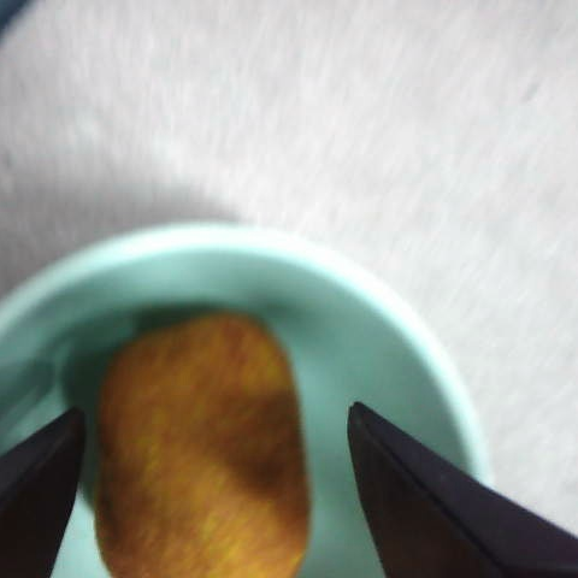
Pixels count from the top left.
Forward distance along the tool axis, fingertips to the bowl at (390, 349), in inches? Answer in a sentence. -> Along the gripper's pointing direction, the bowl lies ahead of the fingertips by 0.4 in.
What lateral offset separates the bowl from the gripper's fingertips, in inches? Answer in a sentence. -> Laterally, the bowl lies away from the gripper tips by 1.5 in to the right.
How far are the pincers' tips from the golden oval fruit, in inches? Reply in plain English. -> Straight-line range from the fingertips to the golden oval fruit: 0.3 in.
